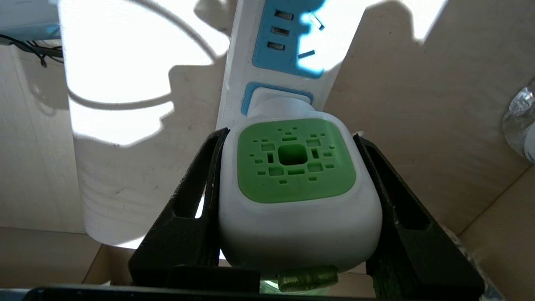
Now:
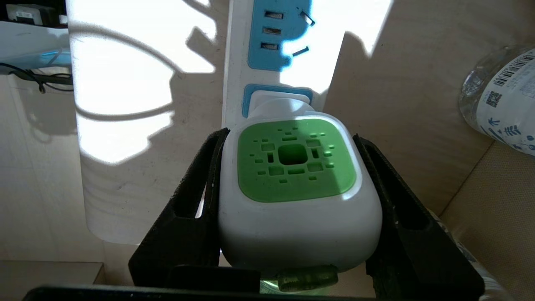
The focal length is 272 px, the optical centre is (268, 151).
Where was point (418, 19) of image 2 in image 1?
[471, 24]
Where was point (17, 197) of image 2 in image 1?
[22, 168]
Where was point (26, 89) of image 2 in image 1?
[29, 59]
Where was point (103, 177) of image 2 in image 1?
[100, 181]
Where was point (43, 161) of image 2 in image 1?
[47, 135]
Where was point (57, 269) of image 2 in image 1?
[61, 240]
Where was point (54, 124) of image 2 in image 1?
[58, 98]
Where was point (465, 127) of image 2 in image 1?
[504, 148]
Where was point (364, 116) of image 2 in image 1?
[393, 131]
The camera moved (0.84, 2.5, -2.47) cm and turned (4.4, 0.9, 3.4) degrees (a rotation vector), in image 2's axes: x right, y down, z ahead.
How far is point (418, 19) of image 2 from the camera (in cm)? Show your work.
In image 1: (471, 24)
Lens distortion: small
Corrected for the turn = (471, 24) rotated by (-4.4, -0.9, -3.4) degrees = (451, 39)
Shift in x = 451 − 418 = 33 px
Pixels from centre = 451 − 268 = 183 px
Depth = (focal length × move right − pixels from centre × move ahead) / shift = (272 × 0.84 − 183 × (-2.47)) / 33 = (228.48 − (-452.01)) / 33 = 680.49 / 33 = 20.6 cm
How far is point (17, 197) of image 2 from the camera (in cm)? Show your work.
In image 1: (22, 168)
Lens distortion: small
Corrected for the turn = (22, 168) rotated by (-4.4, -0.9, -3.4) degrees = (14, 205)
Shift in y = 205 − 197 = 8 px, too small to triangulate
Depth by eye ≈ 108.5 cm
